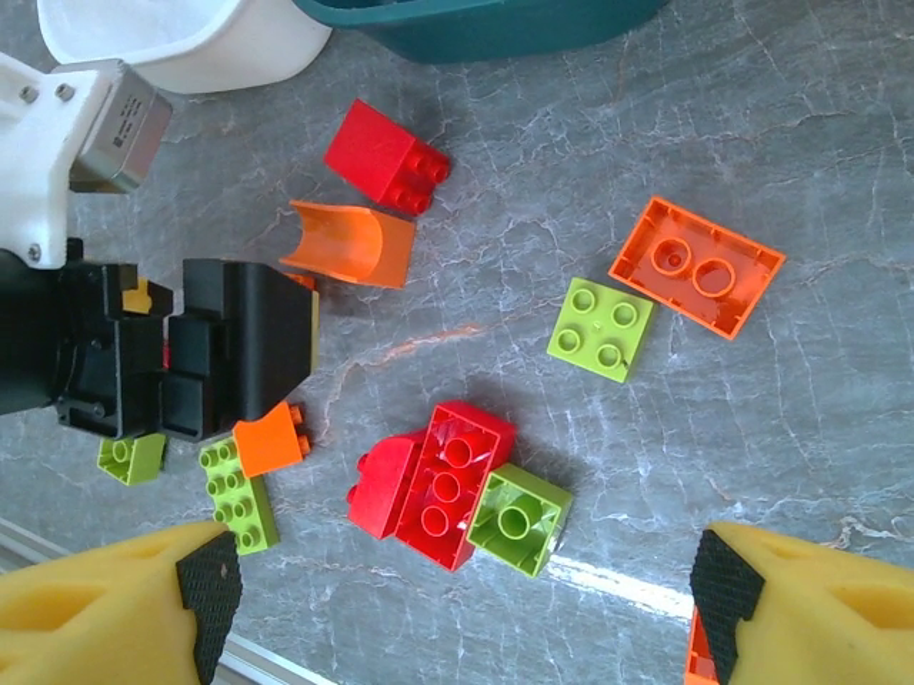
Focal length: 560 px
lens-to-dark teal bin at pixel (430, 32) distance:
8.0 inches
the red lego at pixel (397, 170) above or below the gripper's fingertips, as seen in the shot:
above
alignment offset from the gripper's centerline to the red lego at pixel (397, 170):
left by 1.1 inches, up by 1.3 inches
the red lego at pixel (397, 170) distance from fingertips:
6.9 inches
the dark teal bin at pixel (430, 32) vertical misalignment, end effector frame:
up by 3.3 inches
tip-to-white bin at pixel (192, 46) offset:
left by 4.6 inches, up by 3.2 inches, forward by 7.8 inches
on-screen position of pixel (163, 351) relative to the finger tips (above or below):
above
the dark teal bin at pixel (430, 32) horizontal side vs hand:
left
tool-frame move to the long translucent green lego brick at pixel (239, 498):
left by 4.8 inches, down by 5.5 inches, forward by 6.5 inches
